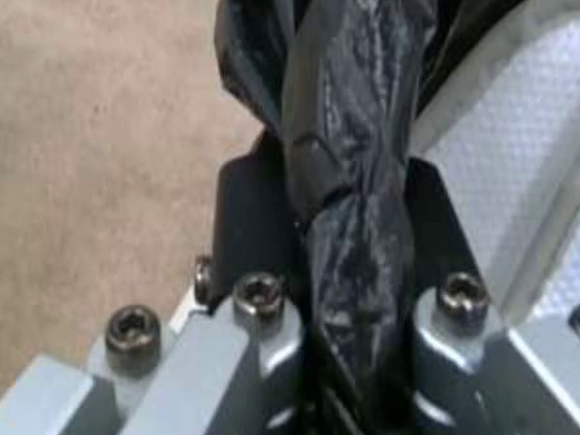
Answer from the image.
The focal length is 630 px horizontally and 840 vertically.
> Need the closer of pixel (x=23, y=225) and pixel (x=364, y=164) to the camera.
Pixel (x=364, y=164).
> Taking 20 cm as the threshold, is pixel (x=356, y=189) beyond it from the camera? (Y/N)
N
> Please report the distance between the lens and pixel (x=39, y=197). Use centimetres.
81.1 cm or so.
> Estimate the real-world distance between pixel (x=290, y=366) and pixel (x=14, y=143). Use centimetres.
Approximately 86.7 cm.
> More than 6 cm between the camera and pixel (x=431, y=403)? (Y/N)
Y
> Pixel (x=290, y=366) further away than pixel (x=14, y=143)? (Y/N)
N
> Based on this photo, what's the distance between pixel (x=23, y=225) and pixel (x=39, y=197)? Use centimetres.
Looks like 4.8 cm.
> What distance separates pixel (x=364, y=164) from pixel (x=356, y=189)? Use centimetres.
Roughly 0.4 cm in a straight line.
